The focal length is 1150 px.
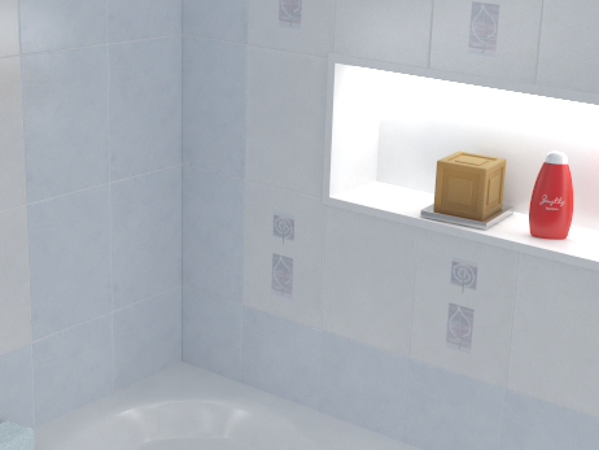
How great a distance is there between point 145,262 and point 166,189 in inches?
7.6

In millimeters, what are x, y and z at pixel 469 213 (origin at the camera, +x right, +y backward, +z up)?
(377, -2525, 26)

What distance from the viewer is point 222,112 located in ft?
9.36

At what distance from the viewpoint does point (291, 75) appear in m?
2.70

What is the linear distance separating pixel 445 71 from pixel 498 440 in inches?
32.7

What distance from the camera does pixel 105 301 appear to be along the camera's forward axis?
9.38 ft

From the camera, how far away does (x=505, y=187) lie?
2.63 meters

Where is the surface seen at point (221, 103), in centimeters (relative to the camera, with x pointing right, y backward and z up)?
(-19, -285, 30)

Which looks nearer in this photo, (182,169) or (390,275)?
(390,275)

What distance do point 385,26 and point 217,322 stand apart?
3.12 ft

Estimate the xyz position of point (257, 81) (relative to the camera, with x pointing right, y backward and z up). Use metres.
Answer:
(-0.10, -2.76, 0.34)

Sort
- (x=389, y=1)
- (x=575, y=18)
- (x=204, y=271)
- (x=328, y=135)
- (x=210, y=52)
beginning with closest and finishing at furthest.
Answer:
(x=575, y=18) → (x=389, y=1) → (x=328, y=135) → (x=210, y=52) → (x=204, y=271)

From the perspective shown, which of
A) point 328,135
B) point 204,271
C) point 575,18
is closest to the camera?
point 575,18

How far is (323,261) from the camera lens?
276cm

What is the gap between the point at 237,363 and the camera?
3013 millimetres

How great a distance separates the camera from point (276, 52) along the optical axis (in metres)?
2.71

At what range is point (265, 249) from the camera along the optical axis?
2.87 metres

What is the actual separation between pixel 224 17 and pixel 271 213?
0.49 meters

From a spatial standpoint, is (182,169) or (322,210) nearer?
(322,210)

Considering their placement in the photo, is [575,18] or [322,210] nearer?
[575,18]

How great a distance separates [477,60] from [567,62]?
0.66 ft

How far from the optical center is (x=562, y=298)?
2.39m

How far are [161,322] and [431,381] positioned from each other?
2.57ft
